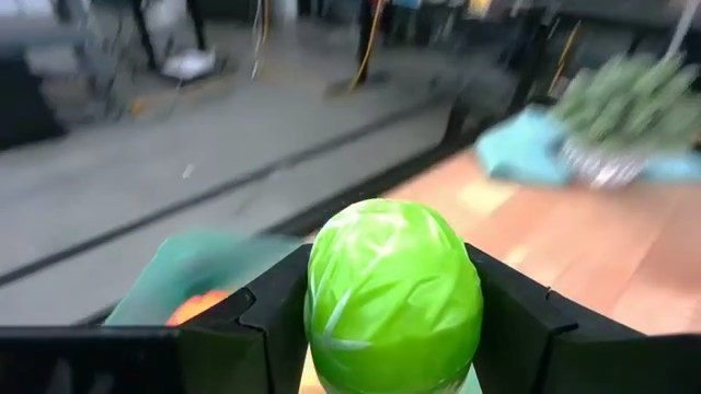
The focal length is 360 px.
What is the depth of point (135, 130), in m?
2.31
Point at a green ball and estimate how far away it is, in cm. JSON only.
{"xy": [392, 302], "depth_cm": 6.9}
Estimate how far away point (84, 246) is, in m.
1.49
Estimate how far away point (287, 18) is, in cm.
439.2
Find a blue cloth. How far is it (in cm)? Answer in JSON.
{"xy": [517, 147], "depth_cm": 50.1}
